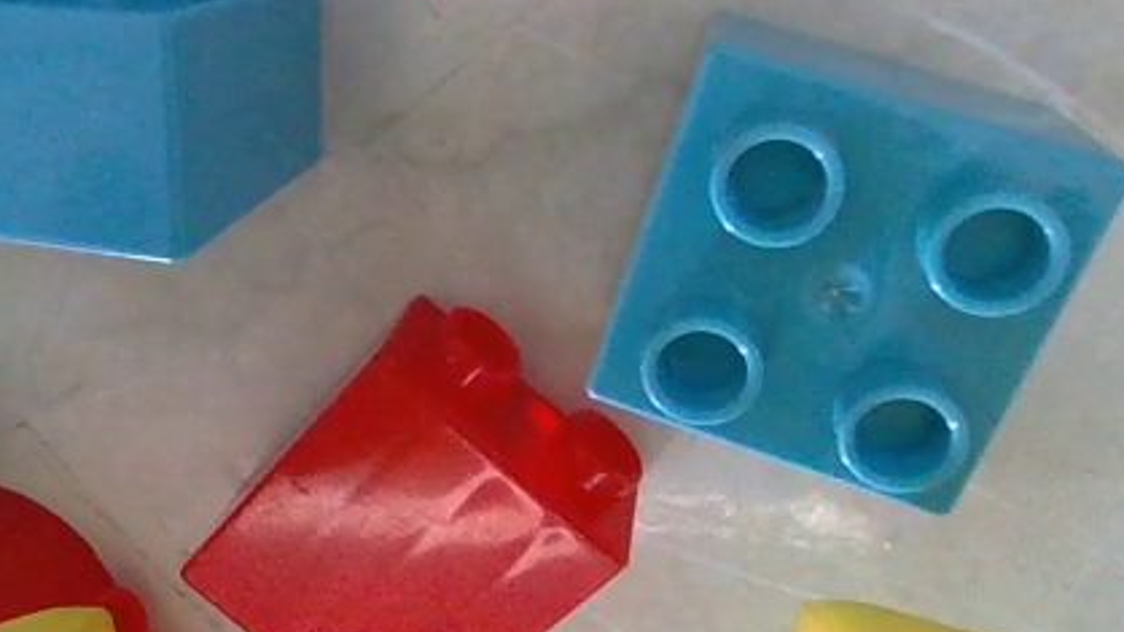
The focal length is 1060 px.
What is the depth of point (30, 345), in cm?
12.8
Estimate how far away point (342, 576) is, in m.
0.109
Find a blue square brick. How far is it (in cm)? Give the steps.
Position in the image: (867, 238)
Opposite edges: (653, 195), (1047, 331)
Span in pixels = sqrt((1047 - 653)^2 + (331 - 195)^2) = 417 px
Real span ≈ 3.1 cm
Distance from the camera = focal length * real span / span in pixels = 1060 * 3.1 / 417 = 7.9 cm
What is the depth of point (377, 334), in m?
0.115
